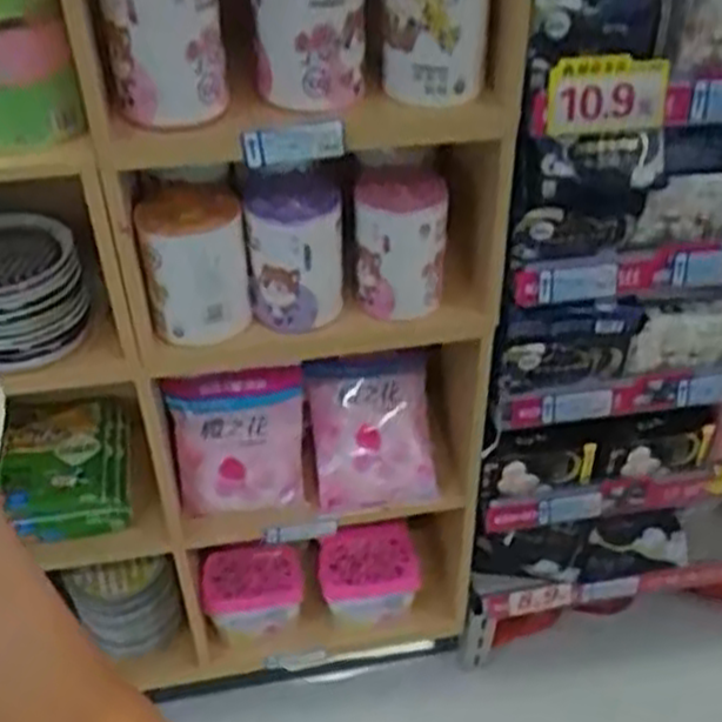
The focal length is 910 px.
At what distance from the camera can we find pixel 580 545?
140.8 cm

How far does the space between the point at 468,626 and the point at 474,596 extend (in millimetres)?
51

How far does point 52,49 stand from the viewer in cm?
81.3

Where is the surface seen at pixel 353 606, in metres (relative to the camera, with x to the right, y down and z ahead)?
(-0.012, 0.398, 1.476)

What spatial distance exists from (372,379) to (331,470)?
0.142 m

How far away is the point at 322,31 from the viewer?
33.55 inches

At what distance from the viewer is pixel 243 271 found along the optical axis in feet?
3.376

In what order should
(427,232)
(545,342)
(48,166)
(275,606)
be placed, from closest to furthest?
(48,166)
(427,232)
(545,342)
(275,606)

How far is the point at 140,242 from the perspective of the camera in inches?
38.76

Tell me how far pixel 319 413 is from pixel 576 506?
0.436m

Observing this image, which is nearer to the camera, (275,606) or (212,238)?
(212,238)

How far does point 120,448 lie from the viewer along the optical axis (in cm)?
130.2

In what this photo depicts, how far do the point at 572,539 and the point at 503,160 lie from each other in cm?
66.0

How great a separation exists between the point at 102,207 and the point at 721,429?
932mm

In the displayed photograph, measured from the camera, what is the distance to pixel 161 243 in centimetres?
98.5

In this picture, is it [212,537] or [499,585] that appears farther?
[499,585]

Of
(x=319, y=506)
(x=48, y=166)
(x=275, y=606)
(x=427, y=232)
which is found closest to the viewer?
(x=48, y=166)

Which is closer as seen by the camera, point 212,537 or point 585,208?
point 585,208

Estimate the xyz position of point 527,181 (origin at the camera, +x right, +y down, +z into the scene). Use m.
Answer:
(0.187, -0.201, 1.018)

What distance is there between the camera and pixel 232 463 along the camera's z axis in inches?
48.18

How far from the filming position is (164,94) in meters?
0.855

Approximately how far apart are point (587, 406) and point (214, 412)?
0.498 metres

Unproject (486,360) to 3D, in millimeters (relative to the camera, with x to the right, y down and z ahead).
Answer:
(161, -1, 1164)
